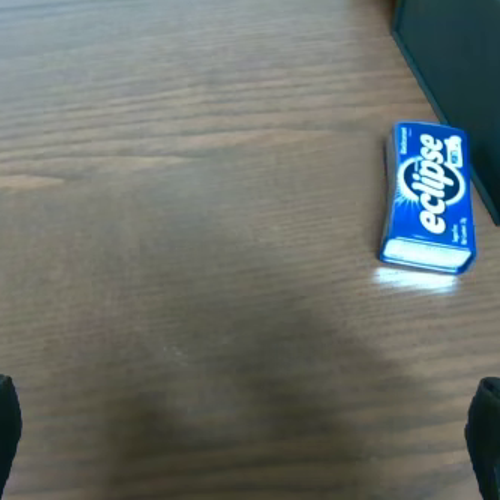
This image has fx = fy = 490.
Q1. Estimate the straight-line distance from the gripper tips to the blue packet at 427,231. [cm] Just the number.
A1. 14.8

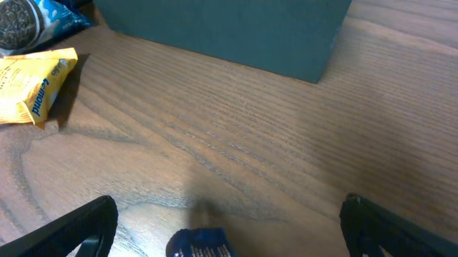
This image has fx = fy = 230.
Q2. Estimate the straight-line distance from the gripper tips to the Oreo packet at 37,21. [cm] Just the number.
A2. 23.5

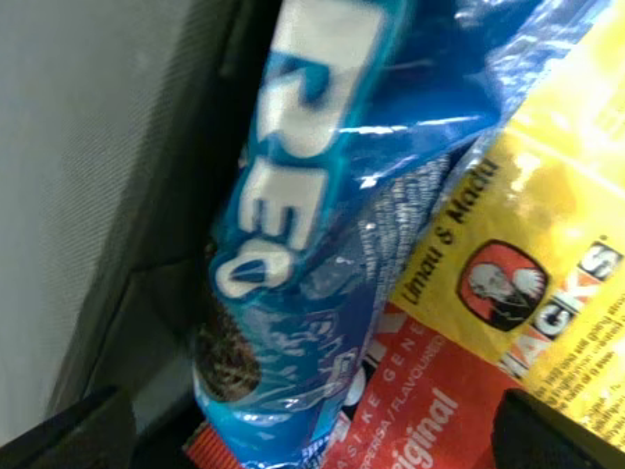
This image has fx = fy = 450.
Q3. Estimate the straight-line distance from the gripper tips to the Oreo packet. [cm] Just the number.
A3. 6.4

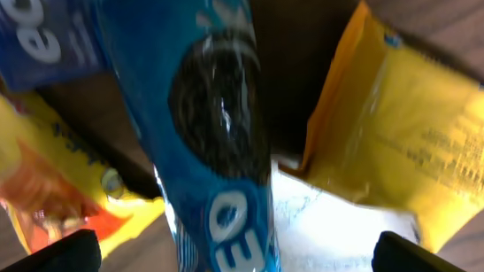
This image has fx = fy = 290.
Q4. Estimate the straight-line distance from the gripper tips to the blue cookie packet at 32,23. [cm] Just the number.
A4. 9.1

